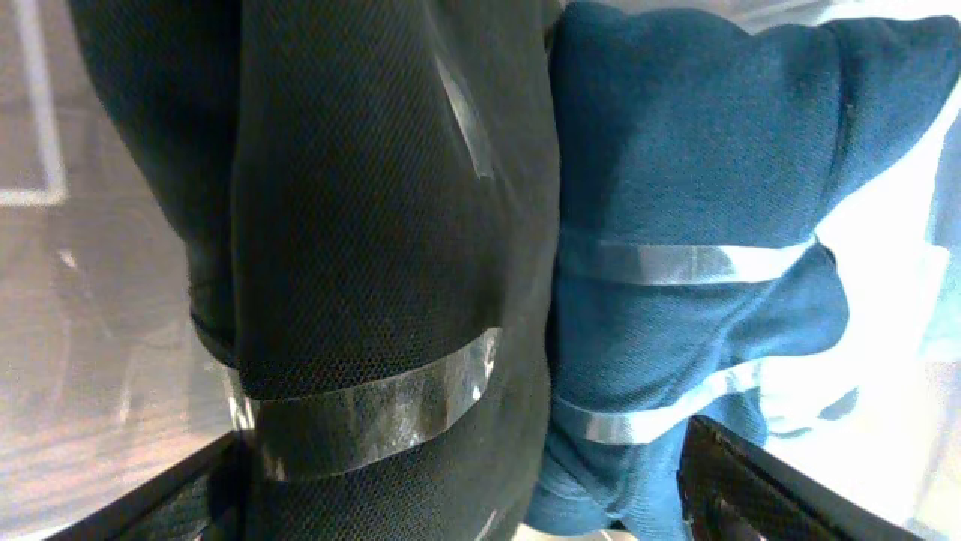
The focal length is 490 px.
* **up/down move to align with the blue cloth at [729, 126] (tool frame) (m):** up by 0.047
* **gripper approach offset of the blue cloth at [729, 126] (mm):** 79
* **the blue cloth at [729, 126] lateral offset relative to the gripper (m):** right by 0.074
